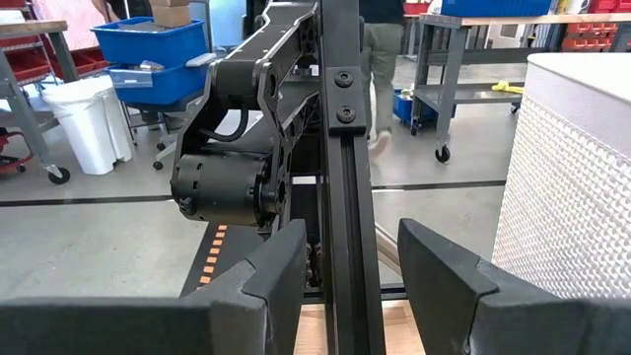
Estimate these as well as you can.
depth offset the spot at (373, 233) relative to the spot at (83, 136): -6.5 feet
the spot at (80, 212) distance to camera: 6.2 feet
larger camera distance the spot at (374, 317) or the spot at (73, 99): the spot at (73, 99)
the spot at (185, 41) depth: 6.4 feet
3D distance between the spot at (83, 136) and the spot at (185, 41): 3.2 feet
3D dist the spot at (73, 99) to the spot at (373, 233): 8.3 feet
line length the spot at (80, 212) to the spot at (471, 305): 7.7 feet
